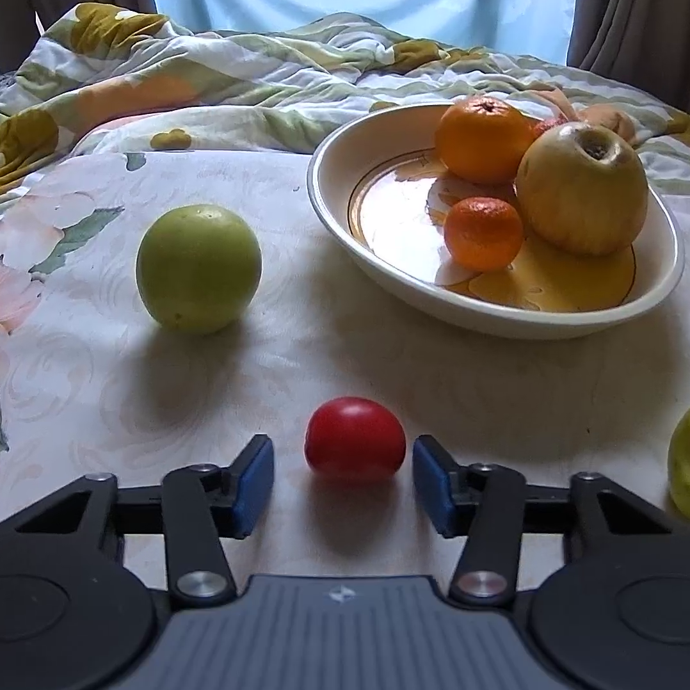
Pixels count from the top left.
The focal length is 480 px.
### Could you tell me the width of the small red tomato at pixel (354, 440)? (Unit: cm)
About 3.2 cm across.

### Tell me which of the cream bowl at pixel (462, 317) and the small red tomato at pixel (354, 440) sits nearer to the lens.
The small red tomato is in front.

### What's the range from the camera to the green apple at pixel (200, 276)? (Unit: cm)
Roughly 17.6 cm.

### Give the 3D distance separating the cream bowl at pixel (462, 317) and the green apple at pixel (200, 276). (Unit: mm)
approx 100 mm

